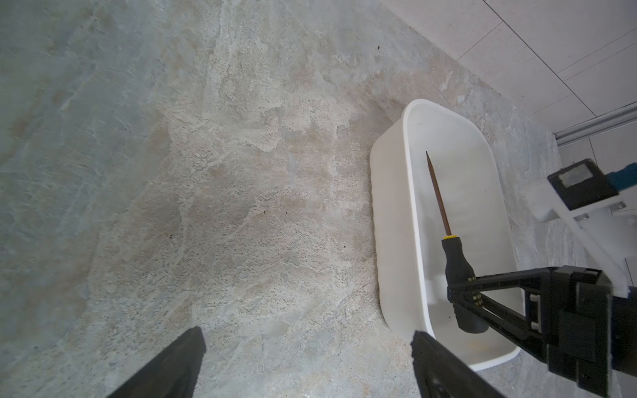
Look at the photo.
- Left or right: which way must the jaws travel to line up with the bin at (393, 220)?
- Right.
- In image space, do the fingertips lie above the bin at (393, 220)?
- No.
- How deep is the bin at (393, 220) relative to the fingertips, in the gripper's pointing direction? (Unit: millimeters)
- 132 millimeters.
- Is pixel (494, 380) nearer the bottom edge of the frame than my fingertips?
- Yes.
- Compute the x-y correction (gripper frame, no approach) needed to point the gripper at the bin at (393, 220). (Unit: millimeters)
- Right by 81 millimeters, down by 31 millimeters.
